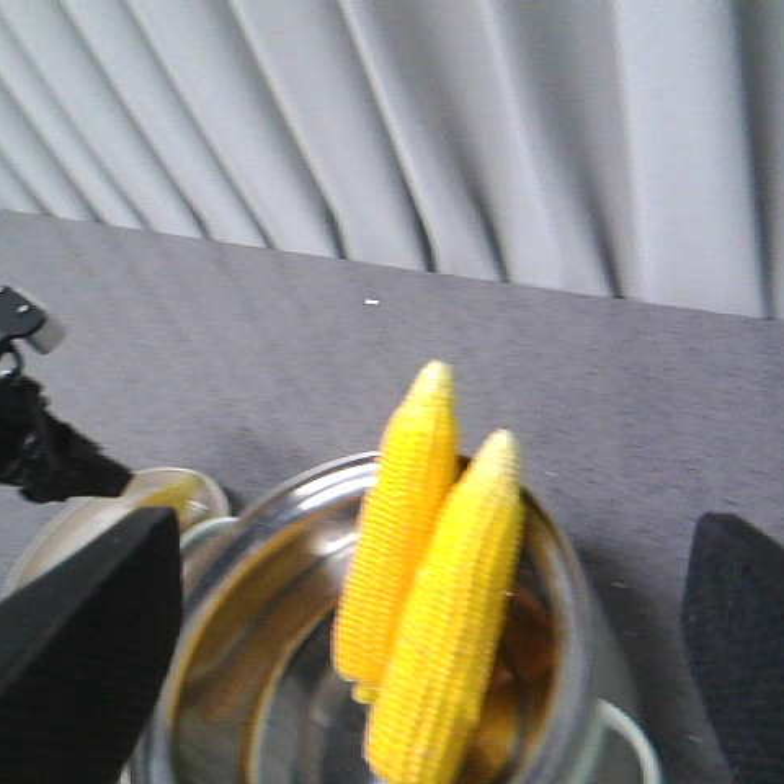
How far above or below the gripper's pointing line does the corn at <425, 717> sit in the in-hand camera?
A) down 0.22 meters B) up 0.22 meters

A) down 0.22 meters

